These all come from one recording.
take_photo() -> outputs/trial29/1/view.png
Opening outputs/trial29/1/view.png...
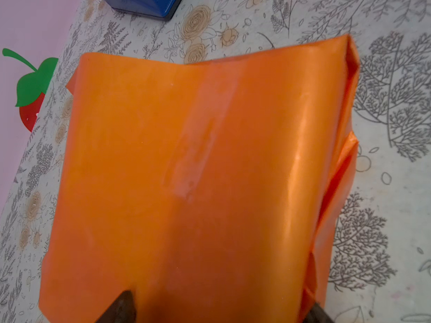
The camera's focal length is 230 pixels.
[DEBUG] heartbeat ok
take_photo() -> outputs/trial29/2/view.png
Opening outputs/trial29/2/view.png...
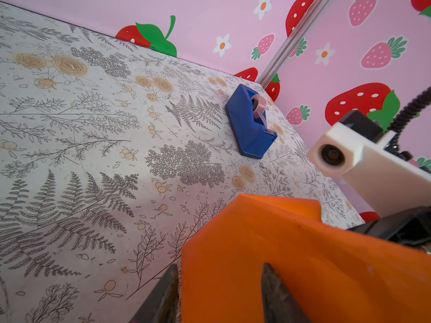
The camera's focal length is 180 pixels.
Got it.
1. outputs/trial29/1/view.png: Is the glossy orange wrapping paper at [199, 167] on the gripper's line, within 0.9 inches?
No
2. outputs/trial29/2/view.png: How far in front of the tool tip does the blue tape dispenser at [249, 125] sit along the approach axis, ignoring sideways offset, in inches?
Roughly 12.1 inches ahead of the tips.
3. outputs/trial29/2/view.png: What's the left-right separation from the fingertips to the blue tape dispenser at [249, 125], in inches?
About 2.5 inches right.
